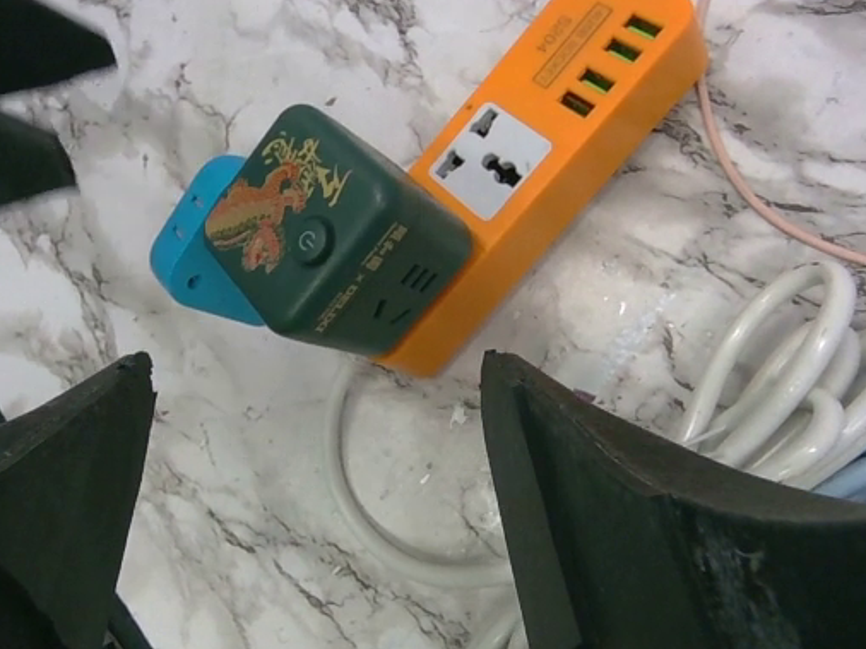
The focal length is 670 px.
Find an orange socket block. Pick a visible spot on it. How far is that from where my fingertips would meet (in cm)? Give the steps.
Where the fingertips would meet: at (319, 372), depth ≈ 14.9 cm
Orange socket block: at (611, 52), depth ≈ 22.1 cm
Ahead = object depth − fingertip depth = 22.1 − 14.9 = 7.2 cm
Right of the fingertips ≈ 9.4 cm
Down from the fingertips ≈ -9.6 cm
Distance = √(ahead² + right² + down²) = √(7.2² + 9.4² + (-9.6)²) = 15.2 cm
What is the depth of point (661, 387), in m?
0.225
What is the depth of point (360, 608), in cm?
26.1
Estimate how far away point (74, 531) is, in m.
0.106
